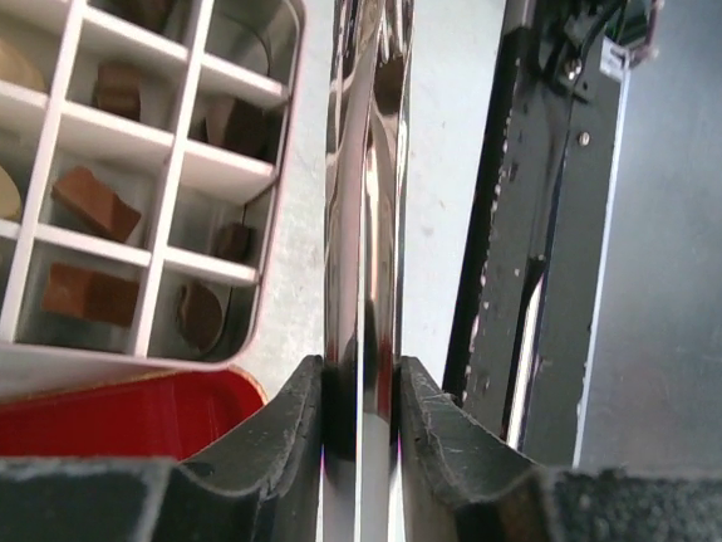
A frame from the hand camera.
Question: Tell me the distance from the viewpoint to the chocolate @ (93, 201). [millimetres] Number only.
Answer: 230

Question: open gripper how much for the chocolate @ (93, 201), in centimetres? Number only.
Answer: 1.8

